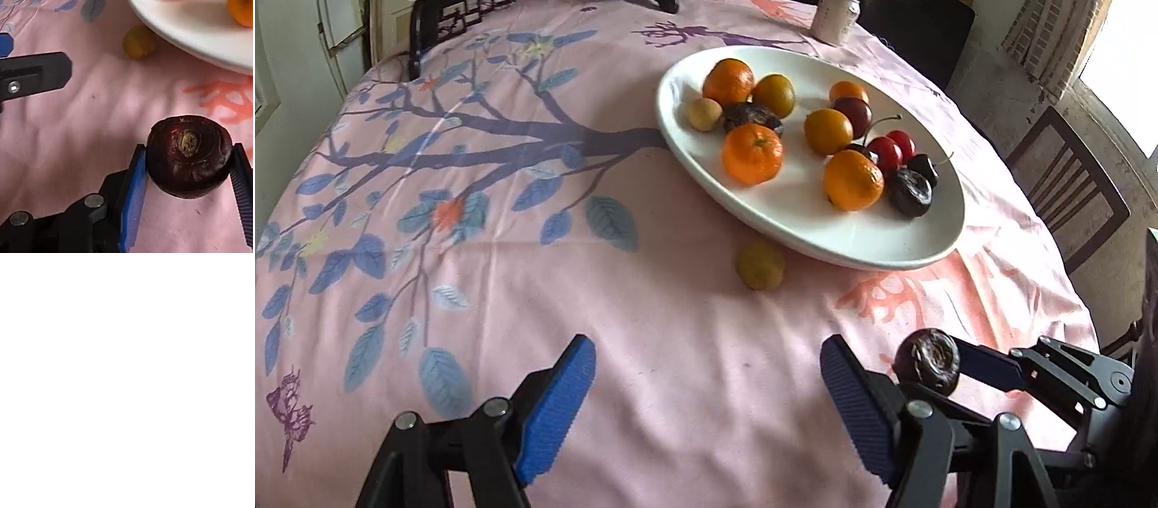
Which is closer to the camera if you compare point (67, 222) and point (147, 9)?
Pretty sure it's point (67, 222).
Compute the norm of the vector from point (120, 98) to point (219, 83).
That's roughly 0.067 m.
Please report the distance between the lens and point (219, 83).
The depth is 0.161 m.
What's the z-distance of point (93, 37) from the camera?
Somewhere near 0.215 m.
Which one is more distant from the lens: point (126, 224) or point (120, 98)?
Farther: point (120, 98)
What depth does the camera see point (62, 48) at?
0.218 m, roughly.
